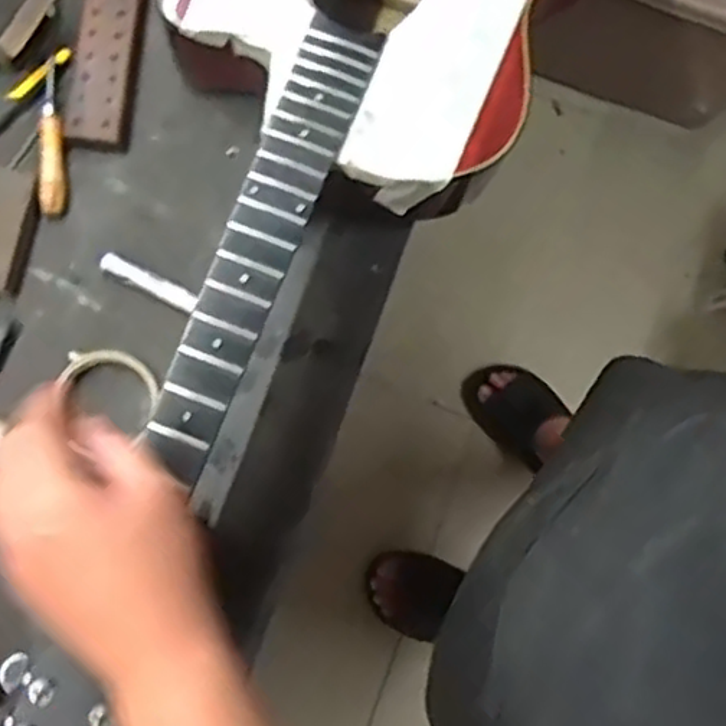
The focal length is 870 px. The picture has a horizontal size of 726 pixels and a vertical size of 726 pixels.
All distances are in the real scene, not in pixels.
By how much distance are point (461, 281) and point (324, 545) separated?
1.636 feet

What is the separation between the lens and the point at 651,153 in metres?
1.609

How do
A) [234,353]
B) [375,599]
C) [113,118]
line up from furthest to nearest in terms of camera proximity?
[375,599] → [113,118] → [234,353]

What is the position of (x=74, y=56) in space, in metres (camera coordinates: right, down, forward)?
(-0.247, -0.262, 0.728)

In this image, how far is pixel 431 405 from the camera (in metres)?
1.460

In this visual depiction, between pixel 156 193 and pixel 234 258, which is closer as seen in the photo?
pixel 234 258

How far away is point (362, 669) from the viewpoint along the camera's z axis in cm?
144.3

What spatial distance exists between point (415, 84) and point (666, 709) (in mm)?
486

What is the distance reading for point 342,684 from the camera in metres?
1.432

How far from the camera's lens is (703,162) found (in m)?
1.614

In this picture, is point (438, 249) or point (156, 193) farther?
point (438, 249)

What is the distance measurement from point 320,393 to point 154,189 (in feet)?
0.735

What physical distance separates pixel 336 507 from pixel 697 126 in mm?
945

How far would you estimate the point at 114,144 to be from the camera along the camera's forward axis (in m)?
0.720

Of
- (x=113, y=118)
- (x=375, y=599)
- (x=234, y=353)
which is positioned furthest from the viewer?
(x=375, y=599)

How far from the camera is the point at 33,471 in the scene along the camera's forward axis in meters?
0.423

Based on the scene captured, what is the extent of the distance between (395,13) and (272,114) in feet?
0.674

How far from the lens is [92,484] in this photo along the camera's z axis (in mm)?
435

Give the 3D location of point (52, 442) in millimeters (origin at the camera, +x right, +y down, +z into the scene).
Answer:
(-158, 41, 438)

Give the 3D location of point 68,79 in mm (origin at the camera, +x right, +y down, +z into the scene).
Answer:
(-251, -241, 724)

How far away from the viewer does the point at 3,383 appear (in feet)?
2.258

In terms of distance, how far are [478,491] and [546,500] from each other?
768 mm

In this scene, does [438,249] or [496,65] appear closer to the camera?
[496,65]
